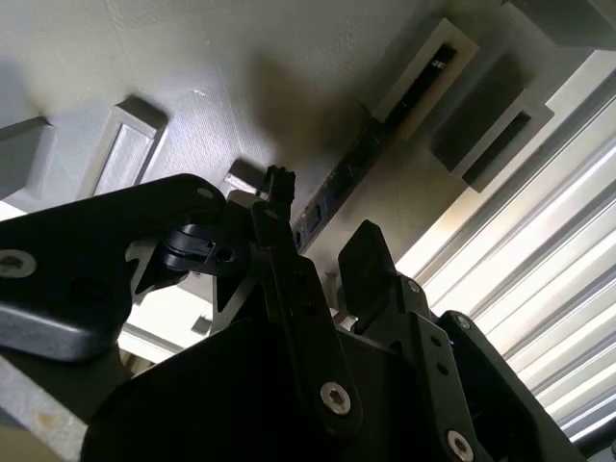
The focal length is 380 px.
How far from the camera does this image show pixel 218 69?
0.140 m

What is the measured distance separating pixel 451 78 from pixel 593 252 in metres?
0.131

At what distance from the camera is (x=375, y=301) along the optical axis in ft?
0.391

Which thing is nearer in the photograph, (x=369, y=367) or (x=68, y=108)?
(x=369, y=367)

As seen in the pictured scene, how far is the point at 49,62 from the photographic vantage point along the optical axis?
13.9cm

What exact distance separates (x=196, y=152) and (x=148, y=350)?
13.0cm

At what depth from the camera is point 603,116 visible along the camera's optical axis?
15.5 cm

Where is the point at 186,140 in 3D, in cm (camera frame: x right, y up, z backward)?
(-4.8, 3.6, -15.3)

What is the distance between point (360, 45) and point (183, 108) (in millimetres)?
71

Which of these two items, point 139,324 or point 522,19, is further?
point 139,324

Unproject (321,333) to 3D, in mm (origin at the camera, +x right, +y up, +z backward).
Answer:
(3, -20, -75)

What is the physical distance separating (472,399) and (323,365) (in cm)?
4.8

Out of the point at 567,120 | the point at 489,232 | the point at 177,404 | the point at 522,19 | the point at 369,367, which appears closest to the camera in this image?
the point at 177,404

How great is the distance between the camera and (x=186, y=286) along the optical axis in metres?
0.190

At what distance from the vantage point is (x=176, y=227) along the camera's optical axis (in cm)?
9.3

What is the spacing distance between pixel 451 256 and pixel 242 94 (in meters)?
0.125

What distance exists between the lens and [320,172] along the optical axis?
0.160 meters

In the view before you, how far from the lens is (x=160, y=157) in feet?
0.512

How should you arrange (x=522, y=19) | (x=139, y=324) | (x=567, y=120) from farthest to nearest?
(x=139, y=324), (x=567, y=120), (x=522, y=19)

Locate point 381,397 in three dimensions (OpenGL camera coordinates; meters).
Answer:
(0.015, -0.033, -0.074)

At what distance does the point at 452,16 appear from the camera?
13.2cm

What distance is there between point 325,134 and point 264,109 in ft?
0.085

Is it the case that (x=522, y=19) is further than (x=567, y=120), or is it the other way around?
(x=567, y=120)
